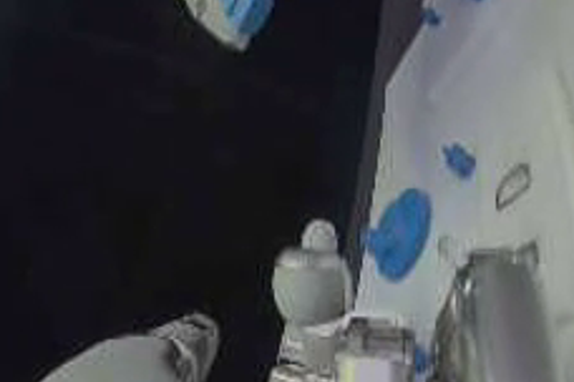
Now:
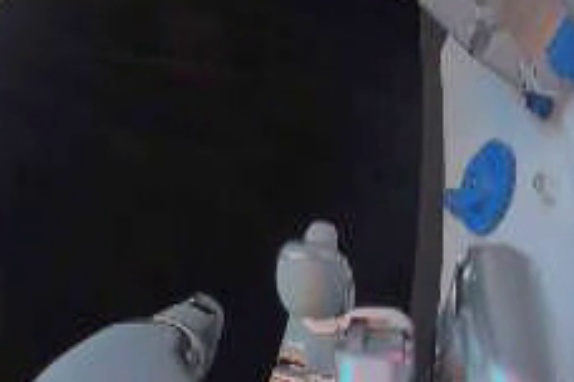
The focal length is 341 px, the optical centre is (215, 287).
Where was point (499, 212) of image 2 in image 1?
[408, 263]
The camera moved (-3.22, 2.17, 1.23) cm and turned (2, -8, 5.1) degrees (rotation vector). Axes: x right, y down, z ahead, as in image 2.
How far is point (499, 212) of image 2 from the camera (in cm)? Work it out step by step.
In image 1: (408, 263)
Lens distortion: too large to triangulate
Estimated depth ≈ 18.4 cm
